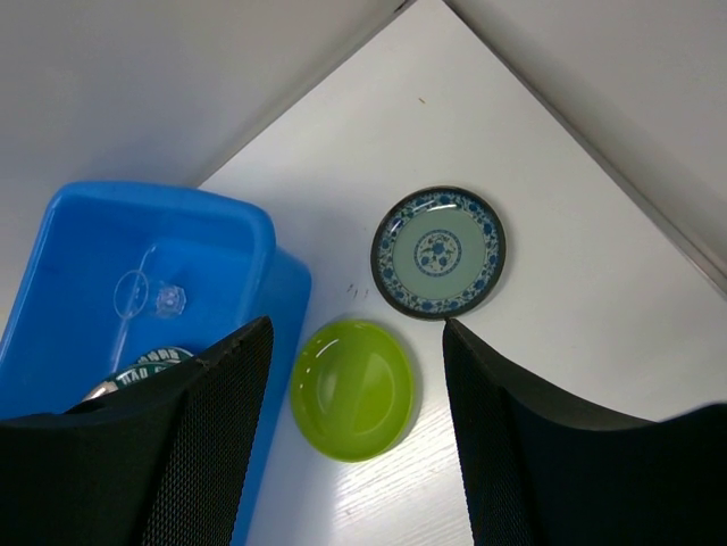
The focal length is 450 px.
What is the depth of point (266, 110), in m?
0.66
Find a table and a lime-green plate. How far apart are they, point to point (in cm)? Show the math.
Table: at (568, 307), depth: about 43.0 cm
Lime-green plate: at (352, 388), depth: about 49.8 cm
Gap across the image: about 23.3 cm
Depth gap = 49.8 - 43.0 = 6.8 cm
Distance = sqrt(gap across the image^2 + depth gap^2) = sqrt(23.3^2 + 6.8^2) = 24.3 cm
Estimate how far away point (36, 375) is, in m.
0.58
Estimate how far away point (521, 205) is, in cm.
47.1
